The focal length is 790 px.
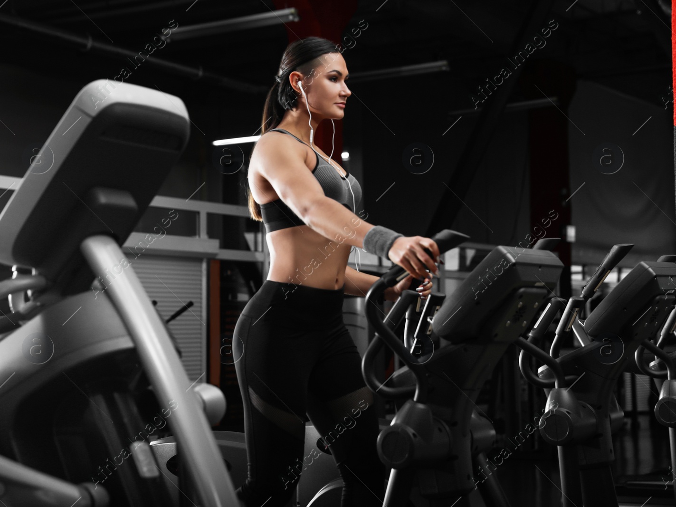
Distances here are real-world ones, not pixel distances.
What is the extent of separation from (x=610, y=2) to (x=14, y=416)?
31.7 ft

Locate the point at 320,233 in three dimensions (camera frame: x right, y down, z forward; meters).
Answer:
(-0.03, -0.04, 1.57)

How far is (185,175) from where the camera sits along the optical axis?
1010cm

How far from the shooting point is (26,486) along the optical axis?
111 centimetres

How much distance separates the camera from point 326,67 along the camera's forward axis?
188 centimetres

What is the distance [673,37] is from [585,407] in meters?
2.00

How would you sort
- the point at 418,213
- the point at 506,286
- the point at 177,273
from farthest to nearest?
the point at 418,213
the point at 177,273
the point at 506,286

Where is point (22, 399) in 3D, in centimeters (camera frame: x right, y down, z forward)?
(-46, 21, 114)

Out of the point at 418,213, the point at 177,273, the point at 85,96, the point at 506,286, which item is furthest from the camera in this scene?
the point at 418,213

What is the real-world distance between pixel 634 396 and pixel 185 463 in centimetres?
896

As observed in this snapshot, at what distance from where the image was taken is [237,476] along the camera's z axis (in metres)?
2.45

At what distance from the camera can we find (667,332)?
2.78m

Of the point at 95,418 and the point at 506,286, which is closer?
the point at 95,418

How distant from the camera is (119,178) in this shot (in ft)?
3.84

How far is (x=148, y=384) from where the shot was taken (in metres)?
1.10

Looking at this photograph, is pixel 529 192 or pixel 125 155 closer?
pixel 125 155

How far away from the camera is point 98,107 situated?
41.9 inches

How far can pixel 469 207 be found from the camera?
1093 centimetres

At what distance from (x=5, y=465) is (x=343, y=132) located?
29.8 ft

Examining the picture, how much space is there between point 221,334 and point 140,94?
6.93 m

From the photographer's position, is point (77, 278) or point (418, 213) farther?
point (418, 213)

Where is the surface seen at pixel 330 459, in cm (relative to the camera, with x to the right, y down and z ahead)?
(-2, 63, 244)

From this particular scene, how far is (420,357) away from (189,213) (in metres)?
8.67
